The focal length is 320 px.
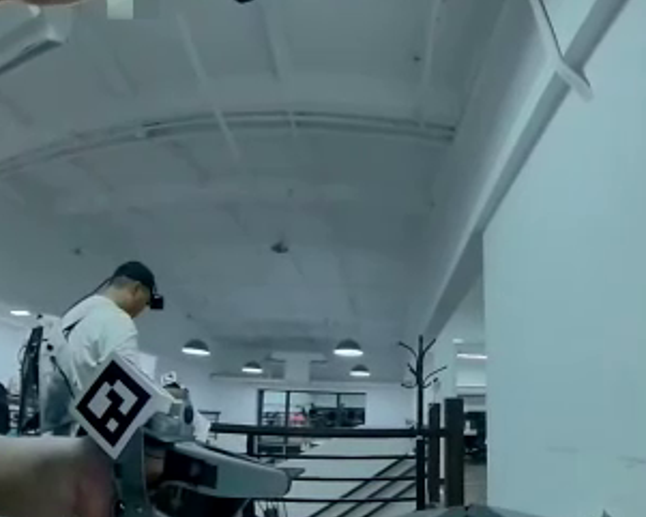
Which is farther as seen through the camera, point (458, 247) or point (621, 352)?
point (458, 247)

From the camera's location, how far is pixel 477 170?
182.5 cm

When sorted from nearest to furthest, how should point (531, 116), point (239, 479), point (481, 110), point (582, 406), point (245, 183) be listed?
point (239, 479) < point (582, 406) < point (531, 116) < point (481, 110) < point (245, 183)

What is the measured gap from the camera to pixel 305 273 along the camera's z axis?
5.35 metres

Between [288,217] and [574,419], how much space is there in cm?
409.1

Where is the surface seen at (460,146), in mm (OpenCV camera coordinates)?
(1008, -937, 2457)

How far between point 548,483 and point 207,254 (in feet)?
17.69

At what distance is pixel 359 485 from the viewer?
251.3 centimetres

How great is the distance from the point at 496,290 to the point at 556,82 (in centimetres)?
91.2

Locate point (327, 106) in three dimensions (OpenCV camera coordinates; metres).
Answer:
(-0.025, -1.262, 2.822)

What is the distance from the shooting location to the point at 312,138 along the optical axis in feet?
10.71

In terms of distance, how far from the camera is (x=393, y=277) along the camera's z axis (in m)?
4.96

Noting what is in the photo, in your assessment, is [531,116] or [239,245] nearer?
[531,116]

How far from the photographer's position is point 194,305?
6.71m

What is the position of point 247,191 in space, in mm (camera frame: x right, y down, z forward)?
(-880, -772, 4124)

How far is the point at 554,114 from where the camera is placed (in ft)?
3.02

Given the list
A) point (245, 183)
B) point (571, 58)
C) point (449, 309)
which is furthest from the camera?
point (245, 183)

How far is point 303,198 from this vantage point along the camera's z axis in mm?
4062

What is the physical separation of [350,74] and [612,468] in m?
2.86

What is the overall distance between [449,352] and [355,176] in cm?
239.2

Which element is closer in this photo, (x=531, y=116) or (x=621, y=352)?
(x=621, y=352)

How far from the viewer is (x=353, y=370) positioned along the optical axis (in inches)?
203.20

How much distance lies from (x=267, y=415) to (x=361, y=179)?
437.1cm
